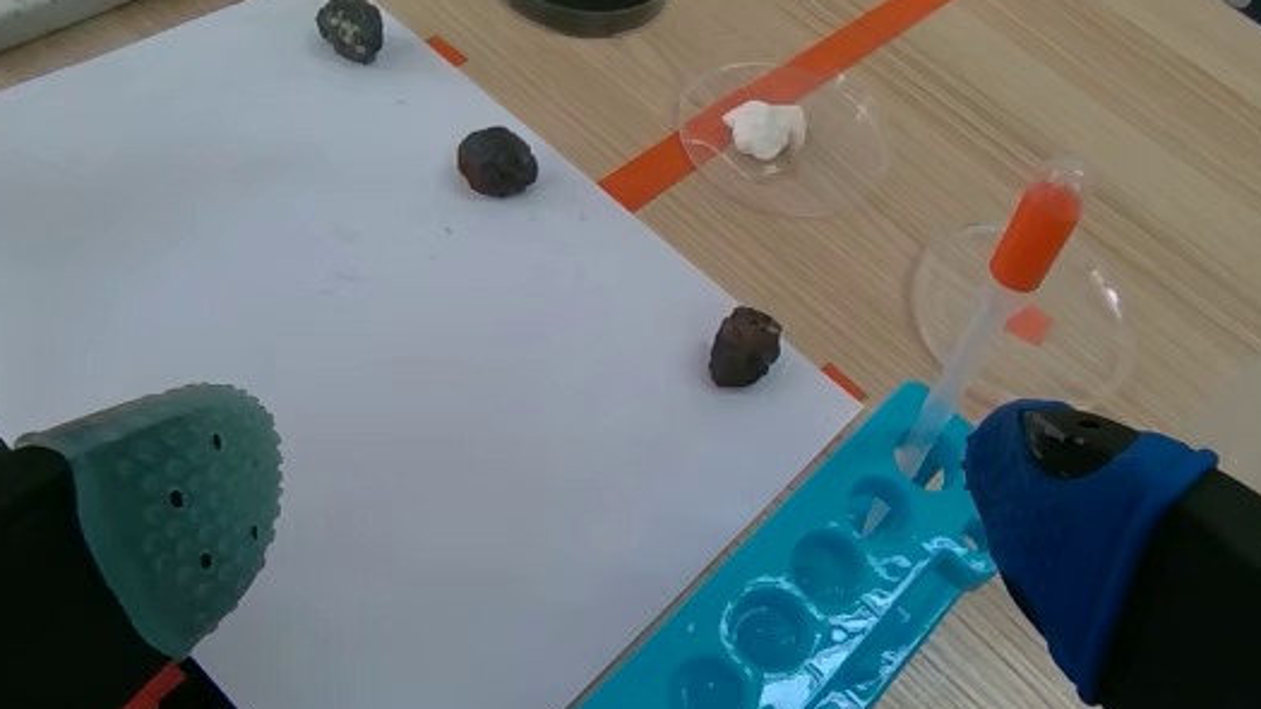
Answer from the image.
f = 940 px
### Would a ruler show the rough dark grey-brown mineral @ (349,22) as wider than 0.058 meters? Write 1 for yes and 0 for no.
0

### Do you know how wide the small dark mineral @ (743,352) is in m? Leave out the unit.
0.023

